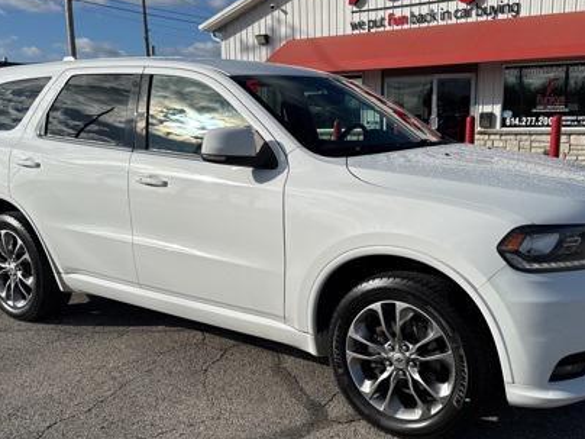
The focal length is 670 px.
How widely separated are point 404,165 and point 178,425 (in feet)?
5.55

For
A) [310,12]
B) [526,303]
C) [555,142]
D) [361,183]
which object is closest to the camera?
[526,303]

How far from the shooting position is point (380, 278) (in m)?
3.02

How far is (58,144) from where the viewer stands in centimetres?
444

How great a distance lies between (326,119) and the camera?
3859mm

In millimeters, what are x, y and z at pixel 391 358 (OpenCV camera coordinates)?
(461, 646, 3056)

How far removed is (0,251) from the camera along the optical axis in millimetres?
4965

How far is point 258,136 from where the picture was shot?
349 centimetres

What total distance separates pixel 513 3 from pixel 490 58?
4.96 feet

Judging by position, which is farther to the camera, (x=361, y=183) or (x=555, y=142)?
(x=555, y=142)

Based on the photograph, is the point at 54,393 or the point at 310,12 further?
the point at 310,12

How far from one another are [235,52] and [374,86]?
449 centimetres

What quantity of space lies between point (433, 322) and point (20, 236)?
3.09 metres

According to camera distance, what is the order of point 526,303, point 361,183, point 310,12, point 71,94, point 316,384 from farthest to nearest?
point 310,12
point 71,94
point 316,384
point 361,183
point 526,303

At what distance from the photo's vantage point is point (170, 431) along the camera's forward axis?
10.7ft

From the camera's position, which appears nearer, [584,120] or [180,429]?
[180,429]

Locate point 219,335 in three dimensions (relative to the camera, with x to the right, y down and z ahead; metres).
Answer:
(-0.49, 0.78, 4.52)

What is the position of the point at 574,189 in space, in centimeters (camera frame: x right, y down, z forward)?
(126, -14, 292)

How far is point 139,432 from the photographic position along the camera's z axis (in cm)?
325

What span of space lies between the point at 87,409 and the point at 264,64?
2.30 meters

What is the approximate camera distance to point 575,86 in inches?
538

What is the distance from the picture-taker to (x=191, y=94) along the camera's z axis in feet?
12.7

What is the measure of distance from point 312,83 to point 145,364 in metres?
2.00
